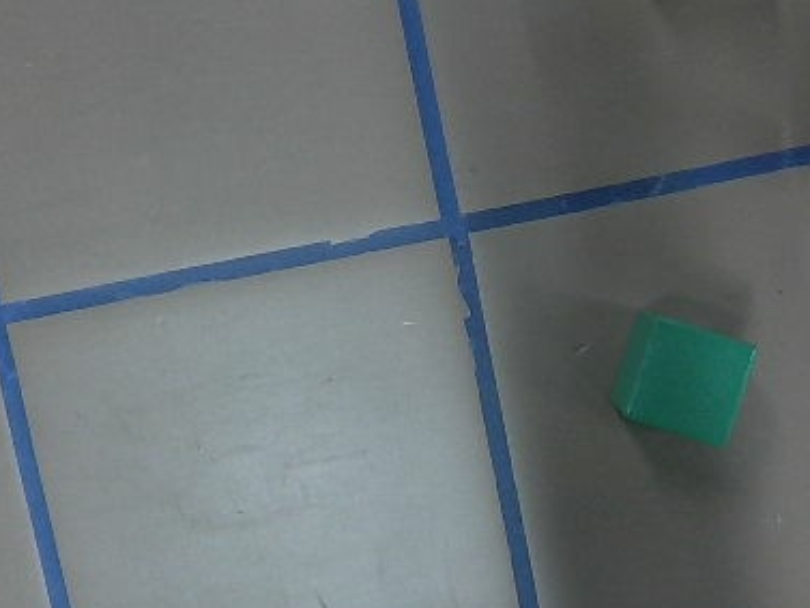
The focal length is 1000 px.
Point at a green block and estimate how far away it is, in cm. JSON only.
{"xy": [684, 372], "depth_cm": 45.1}
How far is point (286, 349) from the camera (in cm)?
50.4
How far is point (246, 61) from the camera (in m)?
0.491
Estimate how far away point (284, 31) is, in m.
0.489
